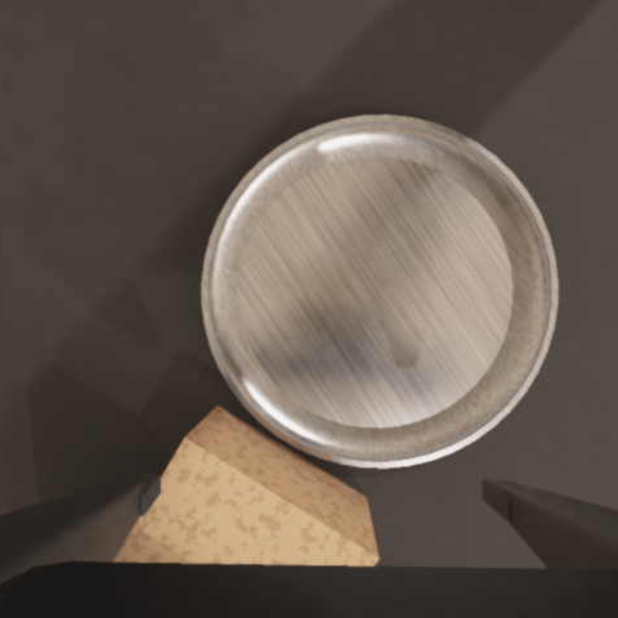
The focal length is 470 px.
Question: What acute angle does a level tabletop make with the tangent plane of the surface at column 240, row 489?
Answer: Around 0 deg.

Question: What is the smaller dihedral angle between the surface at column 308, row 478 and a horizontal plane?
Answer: Around 90 deg.

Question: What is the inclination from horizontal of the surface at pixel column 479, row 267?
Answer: Around 0 deg.

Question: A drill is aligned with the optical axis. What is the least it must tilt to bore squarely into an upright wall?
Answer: Around 88 deg.

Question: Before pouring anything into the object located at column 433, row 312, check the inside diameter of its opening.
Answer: Around 0.14 m.

